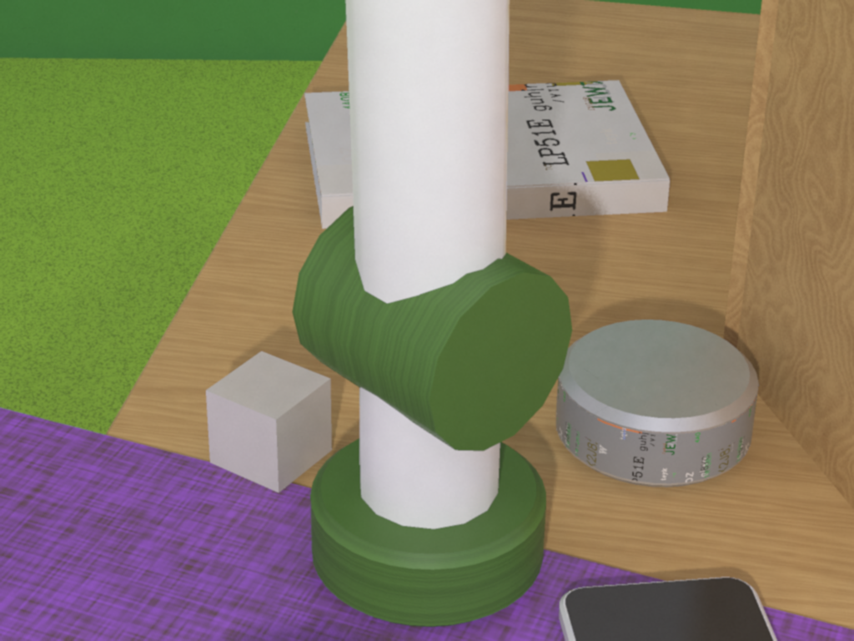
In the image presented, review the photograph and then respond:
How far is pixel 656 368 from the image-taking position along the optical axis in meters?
0.788

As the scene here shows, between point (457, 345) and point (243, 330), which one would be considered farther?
point (243, 330)

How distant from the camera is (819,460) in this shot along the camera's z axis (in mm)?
787

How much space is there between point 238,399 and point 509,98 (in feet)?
1.179

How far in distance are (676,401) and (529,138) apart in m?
0.281

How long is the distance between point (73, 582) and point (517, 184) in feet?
1.162

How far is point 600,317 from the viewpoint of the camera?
0.890 meters

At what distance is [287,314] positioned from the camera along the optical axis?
2.916ft

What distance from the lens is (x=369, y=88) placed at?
60.3 cm

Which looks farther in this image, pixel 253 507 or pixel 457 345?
pixel 253 507

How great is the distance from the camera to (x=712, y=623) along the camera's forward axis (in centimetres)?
68.7

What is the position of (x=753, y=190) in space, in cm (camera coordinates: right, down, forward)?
(14.4, -5.7, 81.6)

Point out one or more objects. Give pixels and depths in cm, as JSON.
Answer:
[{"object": "can", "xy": [656, 403], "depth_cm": 76.6}]

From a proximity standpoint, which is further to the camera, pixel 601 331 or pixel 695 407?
pixel 601 331

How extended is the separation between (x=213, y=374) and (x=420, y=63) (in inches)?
11.49

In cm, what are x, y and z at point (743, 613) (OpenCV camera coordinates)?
(11.8, 10.9, 69.2)

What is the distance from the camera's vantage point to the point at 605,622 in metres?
0.687

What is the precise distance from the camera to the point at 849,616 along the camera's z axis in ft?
2.318
